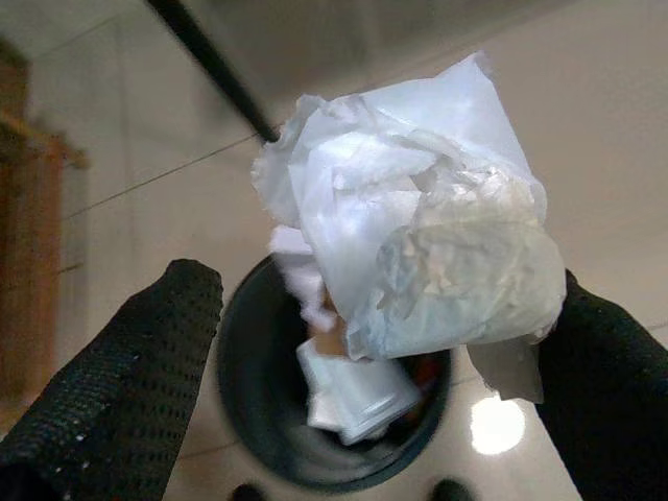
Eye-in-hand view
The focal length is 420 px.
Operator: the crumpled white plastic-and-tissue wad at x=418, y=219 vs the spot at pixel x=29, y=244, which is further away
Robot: The spot at pixel x=29, y=244.
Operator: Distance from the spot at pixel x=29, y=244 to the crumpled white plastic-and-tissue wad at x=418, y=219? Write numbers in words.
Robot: One hundred six centimetres.
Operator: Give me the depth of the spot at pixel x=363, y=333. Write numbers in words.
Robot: Seven centimetres.
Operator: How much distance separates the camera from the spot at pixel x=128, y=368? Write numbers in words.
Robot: Six centimetres.
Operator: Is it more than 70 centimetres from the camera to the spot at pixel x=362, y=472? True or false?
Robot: False.
